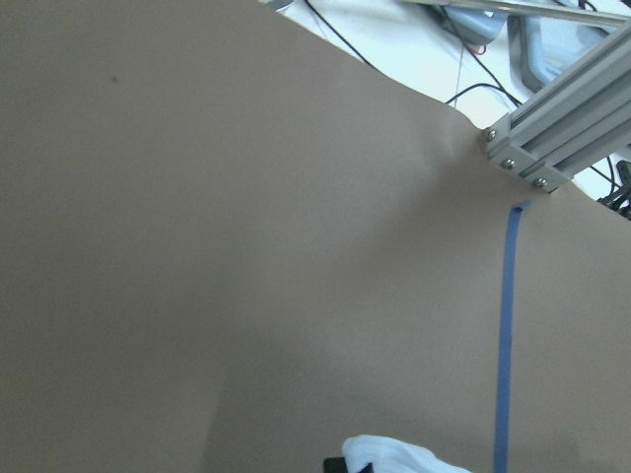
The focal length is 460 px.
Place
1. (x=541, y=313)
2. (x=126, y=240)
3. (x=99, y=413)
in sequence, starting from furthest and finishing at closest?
1. (x=541, y=313)
2. (x=126, y=240)
3. (x=99, y=413)

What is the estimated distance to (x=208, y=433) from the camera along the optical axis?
0.661ft

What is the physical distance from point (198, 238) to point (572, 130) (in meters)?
0.26

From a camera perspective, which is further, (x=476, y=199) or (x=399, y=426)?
(x=476, y=199)

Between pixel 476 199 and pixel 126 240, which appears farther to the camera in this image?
pixel 476 199

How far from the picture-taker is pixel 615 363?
0.33 m

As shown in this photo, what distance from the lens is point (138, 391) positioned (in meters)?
0.20

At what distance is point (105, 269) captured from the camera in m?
0.21

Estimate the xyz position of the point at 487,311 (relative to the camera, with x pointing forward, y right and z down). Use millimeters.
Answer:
(296, 111, 47)

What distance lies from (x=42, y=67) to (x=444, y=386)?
0.902 feet

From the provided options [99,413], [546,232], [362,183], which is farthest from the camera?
[546,232]

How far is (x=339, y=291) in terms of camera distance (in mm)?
256

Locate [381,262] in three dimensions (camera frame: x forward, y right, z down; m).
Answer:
(0.276, 0.039, 0.014)

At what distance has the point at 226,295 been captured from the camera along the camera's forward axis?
9.02 inches

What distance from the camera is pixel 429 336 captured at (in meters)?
0.27

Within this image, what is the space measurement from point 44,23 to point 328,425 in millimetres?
258

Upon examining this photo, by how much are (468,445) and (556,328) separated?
0.384ft

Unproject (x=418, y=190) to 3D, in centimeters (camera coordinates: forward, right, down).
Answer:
(31.3, 7.0, -3.3)

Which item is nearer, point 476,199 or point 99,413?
point 99,413

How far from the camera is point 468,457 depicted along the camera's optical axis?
247mm

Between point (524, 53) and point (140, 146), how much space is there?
0.59 meters

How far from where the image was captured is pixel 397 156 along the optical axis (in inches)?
12.54

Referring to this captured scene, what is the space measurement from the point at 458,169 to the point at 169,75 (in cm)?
20.8
